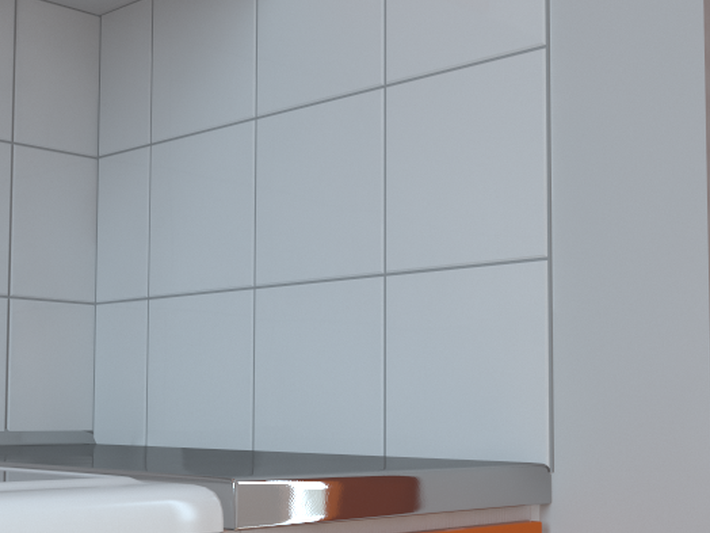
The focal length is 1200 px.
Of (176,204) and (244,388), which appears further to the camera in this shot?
(176,204)

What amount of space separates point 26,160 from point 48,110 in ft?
0.24

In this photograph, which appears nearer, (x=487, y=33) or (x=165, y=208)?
(x=487, y=33)

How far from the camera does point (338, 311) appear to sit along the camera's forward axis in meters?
1.21

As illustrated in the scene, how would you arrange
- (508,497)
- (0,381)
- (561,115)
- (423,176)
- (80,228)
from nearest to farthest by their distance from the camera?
1. (508,497)
2. (561,115)
3. (423,176)
4. (0,381)
5. (80,228)

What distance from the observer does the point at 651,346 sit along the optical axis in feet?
3.22

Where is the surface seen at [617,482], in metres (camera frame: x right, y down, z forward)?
(0.21, 0.18, 0.99)

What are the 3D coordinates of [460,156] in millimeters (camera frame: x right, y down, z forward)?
(96, -101, 1125)

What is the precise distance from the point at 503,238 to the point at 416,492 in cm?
28

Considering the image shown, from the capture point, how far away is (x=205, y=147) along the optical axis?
4.52ft

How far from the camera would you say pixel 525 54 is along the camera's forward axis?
1086mm

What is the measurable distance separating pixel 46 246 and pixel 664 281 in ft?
2.58

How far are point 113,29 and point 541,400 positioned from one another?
0.79 m

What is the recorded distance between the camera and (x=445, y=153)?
114 cm

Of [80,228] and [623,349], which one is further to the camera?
[80,228]

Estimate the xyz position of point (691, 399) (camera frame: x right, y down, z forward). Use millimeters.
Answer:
(263, 104, 955)

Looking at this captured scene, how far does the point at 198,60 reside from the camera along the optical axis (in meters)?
1.40

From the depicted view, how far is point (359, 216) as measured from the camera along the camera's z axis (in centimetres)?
120

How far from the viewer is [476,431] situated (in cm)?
108

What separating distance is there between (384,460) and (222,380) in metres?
0.32

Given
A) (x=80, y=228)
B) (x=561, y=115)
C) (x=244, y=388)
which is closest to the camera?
(x=561, y=115)

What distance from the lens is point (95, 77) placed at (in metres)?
1.53

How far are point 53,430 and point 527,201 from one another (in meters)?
0.69
